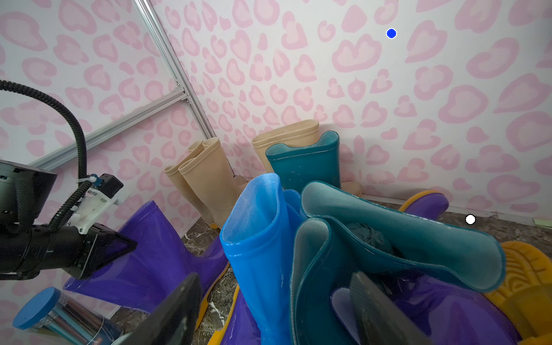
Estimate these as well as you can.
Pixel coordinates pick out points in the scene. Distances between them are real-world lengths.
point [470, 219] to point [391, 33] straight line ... 0.434 m
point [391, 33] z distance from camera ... 0.376 m
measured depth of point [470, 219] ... 0.453 m
